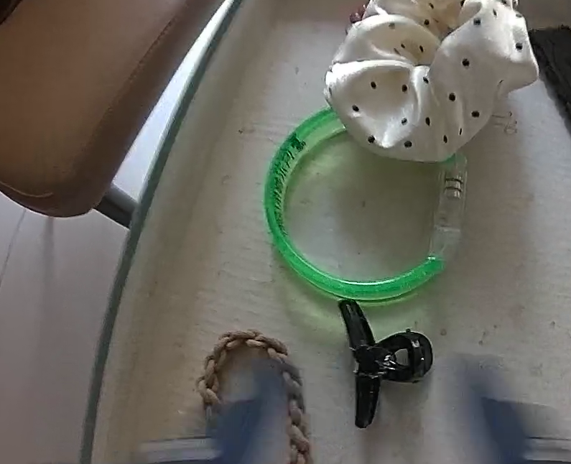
Estimate depth: the point at (415, 42). Give it in m.
Answer:
Its depth is about 0.148 m.
Does the point at (270, 193) lie beyond 0.2 m of the camera? Reply YES or NO.
Answer:
NO
So how far is the point at (340, 149) from the point at (270, 193)? Give it in m.
Answer:
Just about 0.035 m.
Is the point at (340, 149) more than 0.097 m from where the picture was taken? Reply YES or NO.
Answer:
YES
Estimate the distance from the camera to the point at (477, 289). Give it in m.
Answer:
Estimated at 0.150 m.
How much distance lies between the point at (477, 289) and the point at (427, 130), point to point? Give it in m.
Answer:
About 0.061 m, straight-line.
Figure out whether the point at (427, 130) or the point at (321, 83) is nearer the camera.
Answer:
the point at (427, 130)
How far off is the point at (26, 377) from whoever took this picture? Give it in m.
Answer:
0.829 m or so.
